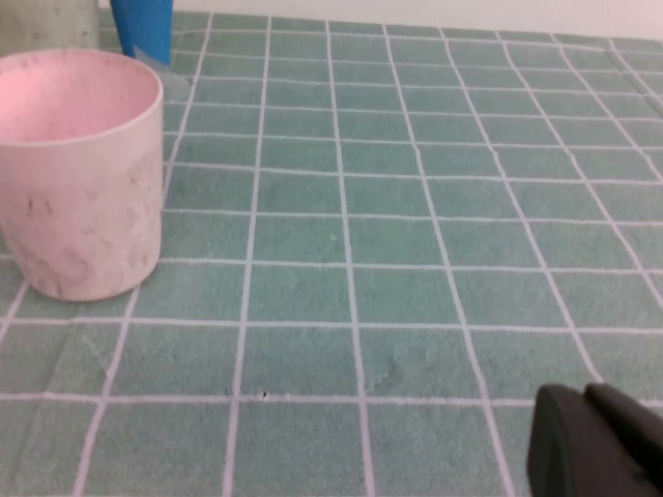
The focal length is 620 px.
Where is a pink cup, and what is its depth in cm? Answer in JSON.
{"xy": [78, 171], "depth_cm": 22.1}
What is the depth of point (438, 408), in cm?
24.6
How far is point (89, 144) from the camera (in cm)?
21.6
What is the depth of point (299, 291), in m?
0.290
